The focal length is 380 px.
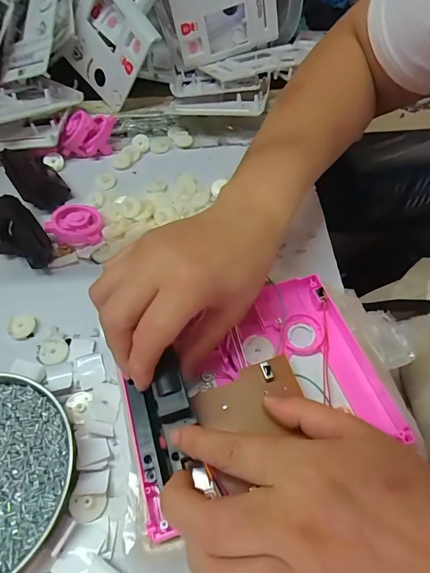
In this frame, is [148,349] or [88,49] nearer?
[148,349]

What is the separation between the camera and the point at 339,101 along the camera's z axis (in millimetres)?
292

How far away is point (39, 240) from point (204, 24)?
1.221 feet

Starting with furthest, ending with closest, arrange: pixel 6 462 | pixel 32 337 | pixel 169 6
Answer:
pixel 169 6
pixel 32 337
pixel 6 462

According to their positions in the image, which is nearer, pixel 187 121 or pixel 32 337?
pixel 32 337

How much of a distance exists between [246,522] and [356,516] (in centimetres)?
4.8

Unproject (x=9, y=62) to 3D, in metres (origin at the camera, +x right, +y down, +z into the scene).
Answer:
(-0.264, -0.287, 0.480)

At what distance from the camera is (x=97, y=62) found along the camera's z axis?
0.475m

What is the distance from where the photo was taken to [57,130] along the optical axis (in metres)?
0.461

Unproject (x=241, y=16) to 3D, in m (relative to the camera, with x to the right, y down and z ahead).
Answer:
(0.036, -0.369, 0.511)

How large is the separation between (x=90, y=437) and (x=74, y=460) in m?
0.018

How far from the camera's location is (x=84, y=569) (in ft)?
0.748

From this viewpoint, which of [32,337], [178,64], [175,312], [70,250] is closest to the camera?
[175,312]

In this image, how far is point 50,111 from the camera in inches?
18.14

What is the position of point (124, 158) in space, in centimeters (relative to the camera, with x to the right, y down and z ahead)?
(-10.9, -15.5, 45.3)

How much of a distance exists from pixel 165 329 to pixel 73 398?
0.426 ft

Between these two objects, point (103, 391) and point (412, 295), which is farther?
point (412, 295)

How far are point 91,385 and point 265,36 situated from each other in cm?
52.7

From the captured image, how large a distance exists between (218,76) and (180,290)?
39.7cm

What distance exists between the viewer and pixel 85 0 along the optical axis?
45.4 cm

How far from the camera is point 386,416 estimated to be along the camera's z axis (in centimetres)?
24.2

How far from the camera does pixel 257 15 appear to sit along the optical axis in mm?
511

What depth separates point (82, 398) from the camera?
290mm
